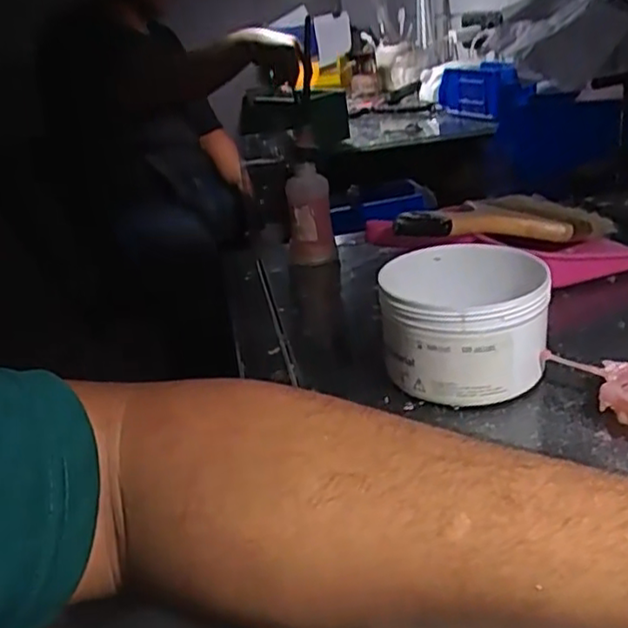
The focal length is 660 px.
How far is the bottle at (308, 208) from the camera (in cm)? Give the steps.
Endpoints: (307, 162), (314, 266)
Actual span ≈ 9.0 cm
Apparent span = √((314 − 307)² + (266 − 162)²) = 104 px
Depth = focal length × actual span ÷ apparent span = 660 × 9.0 ÷ 104 = 57.1 cm
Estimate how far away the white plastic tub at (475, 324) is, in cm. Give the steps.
Endpoints: (381, 322), (547, 322)
Actual span ≈ 9.6 cm
Apparent span = 547 − 381 = 166 px
Depth = focal length × actual span ÷ apparent span = 660 × 9.6 ÷ 166 = 38.2 cm
